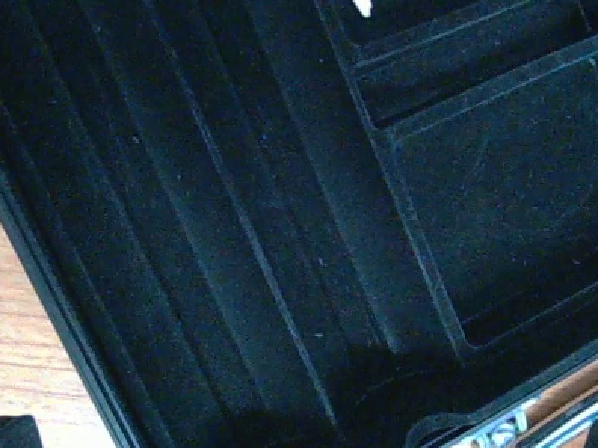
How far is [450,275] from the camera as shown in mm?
194

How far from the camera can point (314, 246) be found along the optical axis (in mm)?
180

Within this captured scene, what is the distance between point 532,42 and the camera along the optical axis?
199mm

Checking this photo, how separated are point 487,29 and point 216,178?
0.102 metres

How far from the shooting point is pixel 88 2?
16.1 centimetres

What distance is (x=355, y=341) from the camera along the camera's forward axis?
0.184 meters

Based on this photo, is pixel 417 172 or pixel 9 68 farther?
pixel 417 172

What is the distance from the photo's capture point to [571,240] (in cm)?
20.6

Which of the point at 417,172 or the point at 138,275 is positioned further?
the point at 417,172

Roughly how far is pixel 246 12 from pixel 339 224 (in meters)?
0.067

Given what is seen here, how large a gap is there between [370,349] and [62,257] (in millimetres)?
95

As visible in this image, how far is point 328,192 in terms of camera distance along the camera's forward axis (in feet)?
0.589

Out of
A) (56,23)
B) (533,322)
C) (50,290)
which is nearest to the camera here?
(50,290)

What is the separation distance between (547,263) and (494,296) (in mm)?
24

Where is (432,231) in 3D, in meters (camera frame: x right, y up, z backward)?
(0.044, -0.003, -0.192)

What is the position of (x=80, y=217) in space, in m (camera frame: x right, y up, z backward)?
(-0.059, 0.002, -0.160)

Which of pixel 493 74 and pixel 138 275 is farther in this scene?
pixel 493 74

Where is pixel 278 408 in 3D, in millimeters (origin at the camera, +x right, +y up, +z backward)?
(-6, -55, -175)

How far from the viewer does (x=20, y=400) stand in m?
0.168

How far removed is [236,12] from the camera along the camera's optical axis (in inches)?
6.77

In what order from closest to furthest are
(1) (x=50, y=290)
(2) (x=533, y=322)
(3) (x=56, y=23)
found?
(1) (x=50, y=290)
(3) (x=56, y=23)
(2) (x=533, y=322)

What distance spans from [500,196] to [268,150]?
81 mm

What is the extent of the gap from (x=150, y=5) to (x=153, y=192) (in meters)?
0.049
